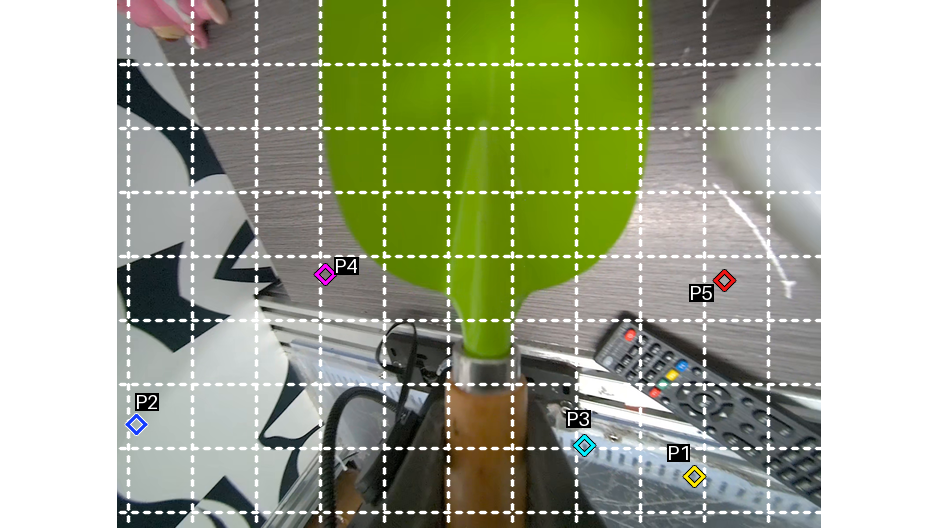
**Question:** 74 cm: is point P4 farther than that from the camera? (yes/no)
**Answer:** No.

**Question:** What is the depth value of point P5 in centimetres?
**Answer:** 16.6 cm.

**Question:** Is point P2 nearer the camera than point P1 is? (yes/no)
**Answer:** No.

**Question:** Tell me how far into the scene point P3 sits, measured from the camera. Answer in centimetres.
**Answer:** 27.7 cm.

